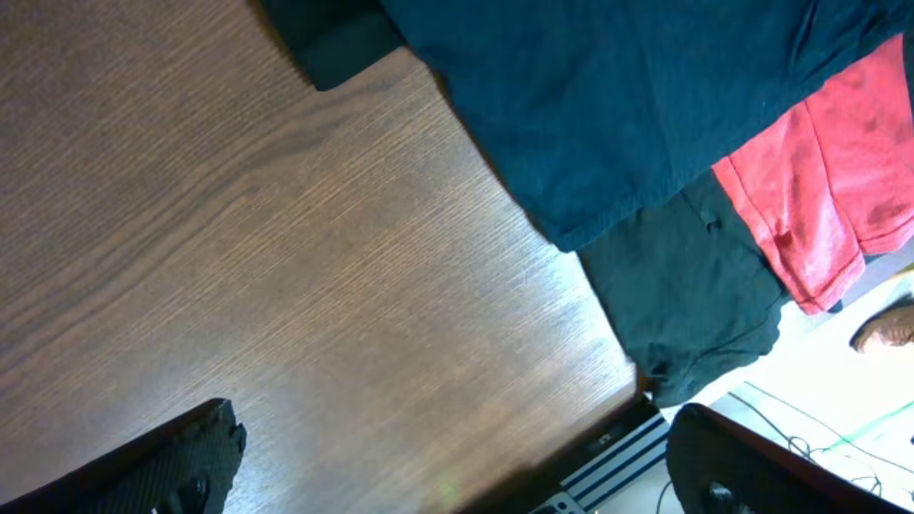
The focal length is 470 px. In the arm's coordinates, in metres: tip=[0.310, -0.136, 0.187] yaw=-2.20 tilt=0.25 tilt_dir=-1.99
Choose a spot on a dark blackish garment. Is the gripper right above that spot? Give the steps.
Dark blackish garment: pixel (690, 291)
Spot straight below the gripper: (374, 194)
Offset right in the image ~ 0.224 m
Offset up in the image ~ -0.082 m
Image right, in the arm's axes = (cos(yaw), sin(yaw)) = (cos(-2.20), sin(-2.20)) = (-0.589, -0.808)
Image up, in the arm's axes = (-sin(yaw), cos(yaw)) = (0.808, -0.589)
Move = offset right * image right + offset up * image up = 0.224 * (-0.589, -0.808) + (-0.082) * (0.808, -0.589) = (-0.198, -0.133) m
Goal = tip + move = (0.310, -0.136) + (-0.198, -0.133) = (0.112, -0.269) m
Distance to move = sqrt((-0.198)**2 + (-0.133)**2) = 0.239 m
Lined up (within 0.02 m)? 0.239 >= 0.02, so no
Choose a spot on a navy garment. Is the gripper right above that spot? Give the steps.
Navy garment: pixel (610, 92)
Spot straight below the gripper: (374, 194)
Offset right in the image ~ 0.132 m
Offset up in the image ~ 0.058 m
Image right, in the arm's axes = (cos(yaw), sin(yaw)) = (cos(-2.20), sin(-2.20)) = (-0.589, -0.808)
Image up, in the arm's axes = (-sin(yaw), cos(yaw)) = (0.808, -0.589)
Move = offset right * image right + offset up * image up = 0.132 * (-0.589, -0.808) + 0.058 * (0.808, -0.589) = (-0.031, -0.141) m
Goal = tip + move = (0.310, -0.136) + (-0.031, -0.141) = (0.279, -0.277) m
Distance to move = sqrt((-0.031)**2 + (-0.141)**2) = 0.144 m
Lined up (within 0.02 m)? 0.144 >= 0.02, so no
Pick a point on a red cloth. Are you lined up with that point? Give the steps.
Red cloth: pixel (817, 179)
Spot straight below the gripper: (374, 194)
Offset right in the image ~ 0.299 m
Offset up in the image ~ 0.002 m
Image right, in the arm's axes = (cos(yaw), sin(yaw)) = (cos(-2.20), sin(-2.20)) = (-0.589, -0.808)
Image up, in the arm's axes = (-sin(yaw), cos(yaw)) = (0.808, -0.589)
Move = offset right * image right + offset up * image up = 0.299 * (-0.589, -0.808) + 0.002 * (0.808, -0.589) = (-0.174, -0.243) m
Goal = tip + move = (0.310, -0.136) + (-0.174, -0.243) = (0.136, -0.379) m
Distance to move = sqrt((-0.174)**2 + (-0.243)**2) = 0.299 m
Lined up (within 0.02 m)? 0.299 >= 0.02, so no
